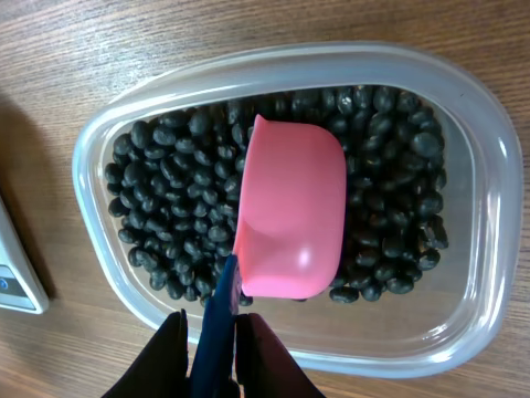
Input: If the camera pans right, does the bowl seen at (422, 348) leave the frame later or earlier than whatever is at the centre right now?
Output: later
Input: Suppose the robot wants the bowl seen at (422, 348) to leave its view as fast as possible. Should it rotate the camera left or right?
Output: left
